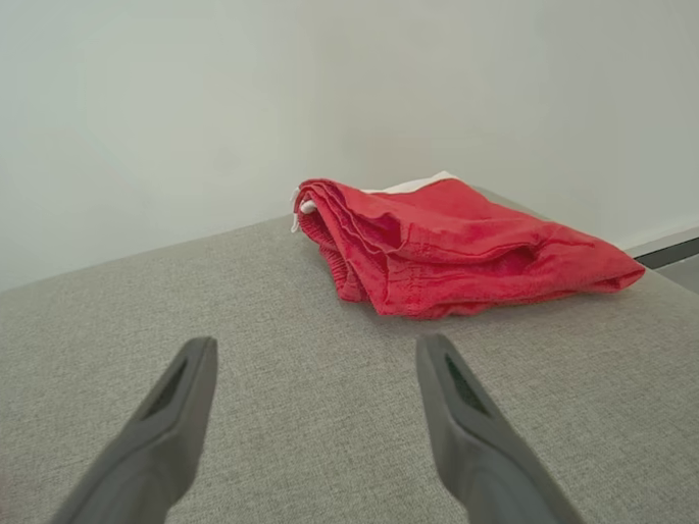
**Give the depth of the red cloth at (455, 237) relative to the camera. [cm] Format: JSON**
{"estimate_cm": 26.7}

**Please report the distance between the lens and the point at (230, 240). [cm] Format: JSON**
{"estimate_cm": 42.7}

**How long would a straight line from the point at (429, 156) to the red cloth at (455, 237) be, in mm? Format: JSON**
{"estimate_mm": 422}

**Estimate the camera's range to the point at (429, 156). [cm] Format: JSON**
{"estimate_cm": 66.9}

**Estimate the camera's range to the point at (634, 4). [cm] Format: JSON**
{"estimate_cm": 68.6}

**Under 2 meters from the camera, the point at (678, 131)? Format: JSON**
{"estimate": true}

